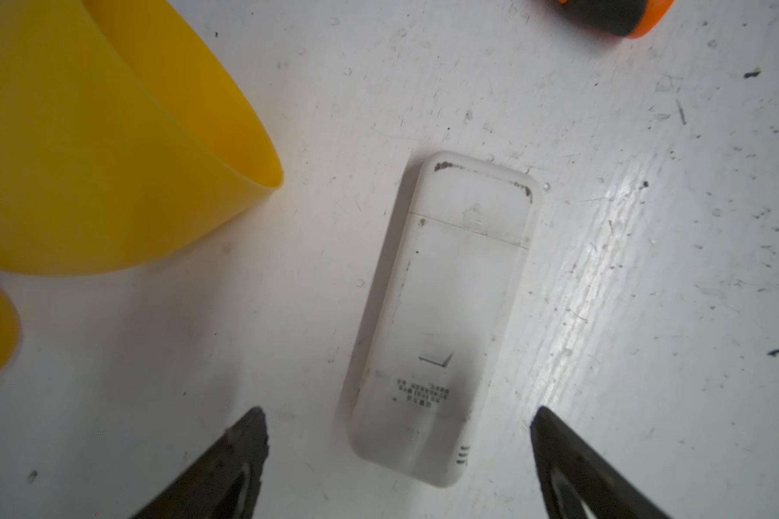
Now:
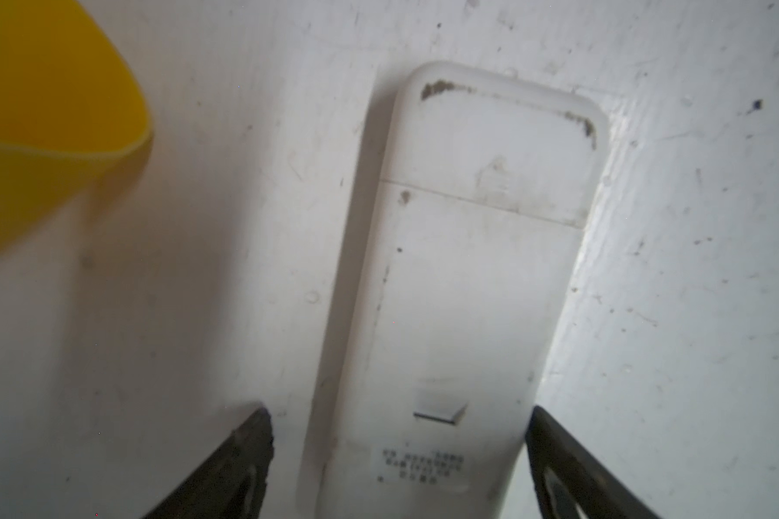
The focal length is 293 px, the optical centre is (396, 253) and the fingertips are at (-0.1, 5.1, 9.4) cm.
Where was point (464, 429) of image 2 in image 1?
[450, 370]
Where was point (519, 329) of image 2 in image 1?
[486, 305]
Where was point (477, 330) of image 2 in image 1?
[461, 305]
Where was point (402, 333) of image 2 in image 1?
[415, 303]
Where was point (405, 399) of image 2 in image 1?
[414, 345]
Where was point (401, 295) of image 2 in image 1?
[416, 279]
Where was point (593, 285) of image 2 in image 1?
[543, 291]
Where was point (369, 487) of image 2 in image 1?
[387, 404]
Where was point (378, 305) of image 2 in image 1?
[402, 283]
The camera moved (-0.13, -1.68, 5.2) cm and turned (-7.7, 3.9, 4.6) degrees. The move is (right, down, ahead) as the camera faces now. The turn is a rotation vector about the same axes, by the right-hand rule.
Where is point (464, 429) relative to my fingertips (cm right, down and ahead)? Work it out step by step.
Same point in image 1: (450, 370)
Lens distortion: small
Without the rotation = (450, 370) rotated by (7.7, -3.9, -4.6) degrees = (435, 322)
Disparity in y = 322 - 429 = -107 px
Pixels from centre = 322 - 253 = 69 px
Depth = (focal length × move down - pixels from centre × move ahead) / disparity = (293 × (-1.68) - 69 × 5.2) / (-107) = (-492.24 - 358.8) / (-107) = -851.04 / (-107) = 8.0 cm
Right of the camera ≈ 1.8 cm
Down from the camera ≈ 4.5 cm
Offset = (right, down, depth) - fingertips = (1.8, 4.5, 8.0) - (-0.1, 5.1, 9.4) = (1.9, -0.6, -1.4) cm
Would closing now pinch that exact spot? maybe
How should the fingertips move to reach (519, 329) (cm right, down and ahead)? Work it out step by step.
Same point in image 1: (486, 305)
Lens distortion: small
Without the rotation = (486, 305) rotated by (7.7, -3.9, -4.6) degrees = (466, 258)
Disparity in y = 258 - 329 = -71 px
Pixels from centre = 258 - 253 = 5 px
Depth = (focal length × move down - pixels from centre × move ahead) / disparity = (293 × (-1.68) - 5 × 5.2) / (-71) = (-492.24 - 26) / (-71) = -518.24 / (-71) = 7.3 cm
Right of the camera = (x - centre x) × depth / focal length = (519 - 396) × 7.3 / 293 = 3.1 cm
Down from the camera = (y - centre y) × depth / focal length = (329 - 253) × 7.3 / 293 = 1.9 cm
Offset = (right, down, depth) - fingertips = (3.1, 1.9, 7.3) - (-0.1, 5.1, 9.4) = (3.2, -3.2, -2.1) cm
Would closing now pinch that exact spot? no
